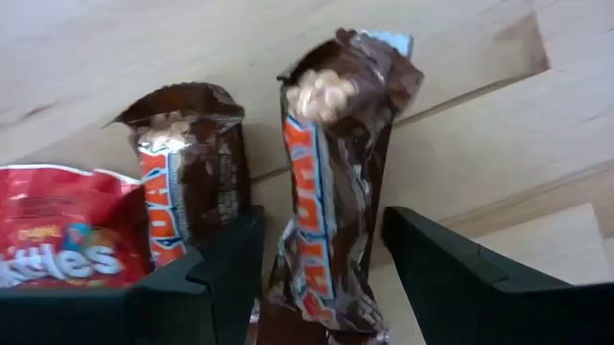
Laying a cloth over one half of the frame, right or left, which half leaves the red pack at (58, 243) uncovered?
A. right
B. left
A
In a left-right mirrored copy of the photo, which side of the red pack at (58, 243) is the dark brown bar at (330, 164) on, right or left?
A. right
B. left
B
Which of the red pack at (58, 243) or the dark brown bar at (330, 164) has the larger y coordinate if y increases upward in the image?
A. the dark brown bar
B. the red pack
A
